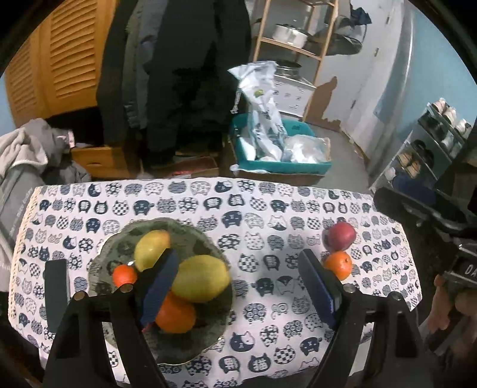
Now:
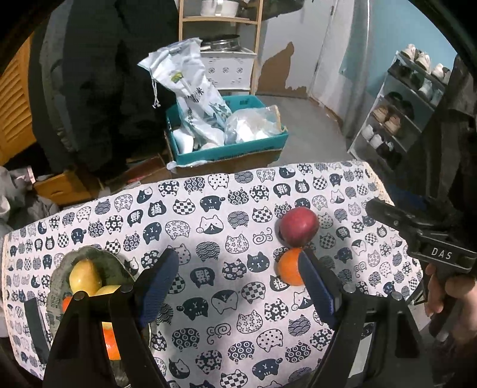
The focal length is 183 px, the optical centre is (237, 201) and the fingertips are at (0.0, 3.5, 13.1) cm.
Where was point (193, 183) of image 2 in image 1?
[266, 186]
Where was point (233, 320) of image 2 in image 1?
[290, 301]
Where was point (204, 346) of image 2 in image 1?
[268, 320]
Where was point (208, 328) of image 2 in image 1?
[273, 305]
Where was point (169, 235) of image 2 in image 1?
[248, 223]
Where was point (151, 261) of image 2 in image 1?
[229, 243]
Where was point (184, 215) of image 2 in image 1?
[258, 211]
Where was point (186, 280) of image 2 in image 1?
[259, 263]
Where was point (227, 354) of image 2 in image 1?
[283, 330]
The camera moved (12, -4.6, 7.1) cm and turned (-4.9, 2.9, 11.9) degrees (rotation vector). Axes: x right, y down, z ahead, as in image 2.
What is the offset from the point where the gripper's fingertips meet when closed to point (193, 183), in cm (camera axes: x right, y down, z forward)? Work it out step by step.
In image 1: (266, 186)
Lens distortion: small
With the camera's turn undone = (266, 186) rotated by (4.9, -2.9, -11.9) degrees = (252, 166)
Shift in x = 252 - 193 = 59 px
Pixels from centre = 252 - 237 = 15 px
Depth = (focal length * move right - pixels from centre * move ahead) / shift = (183 * 12 - 15 * 7.1) / 59 = (2196 - 106.5) / 59 = 2089.5 / 59 = 35.4 cm
Right of the camera ≈ -8.7 cm
Down from the camera ≈ -3.6 cm
Offset = (right, down, depth) - fingertips = (-8.7, -3.6, 35.4) - (0.0, 3.5, 13.1) = (-8.7, -7.1, 22.3) cm
Between the fingers? no
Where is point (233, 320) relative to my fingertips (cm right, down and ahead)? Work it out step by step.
In image 1: (290, 301)
Lens distortion: too large to triangulate
Depth ≈ 23.6 cm
Right of the camera ≈ -0.6 cm
Down from the camera ≈ 18.0 cm
Offset = (right, down, depth) - fingertips = (-0.6, 18.0, 23.6) - (0.0, 3.5, 13.1) = (-0.6, 14.5, 10.5) cm
Between the fingers? no
